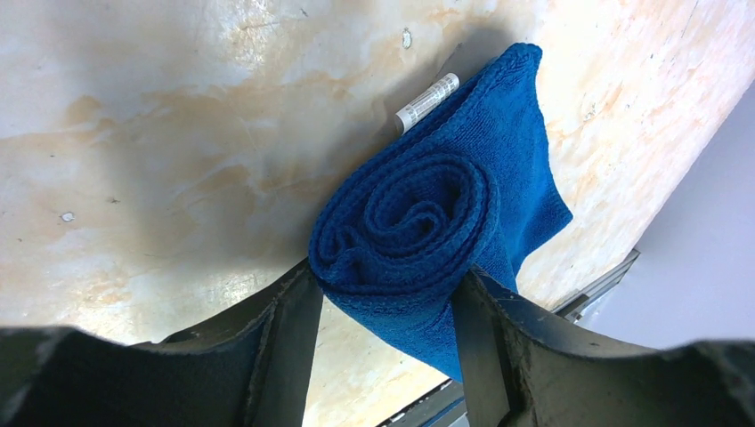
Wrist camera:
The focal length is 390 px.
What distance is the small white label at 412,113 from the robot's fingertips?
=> 0.057 m
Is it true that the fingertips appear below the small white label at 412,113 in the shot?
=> yes
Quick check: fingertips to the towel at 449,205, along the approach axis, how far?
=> 0.009 m
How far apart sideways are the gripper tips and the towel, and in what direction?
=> 0.023 m to the right
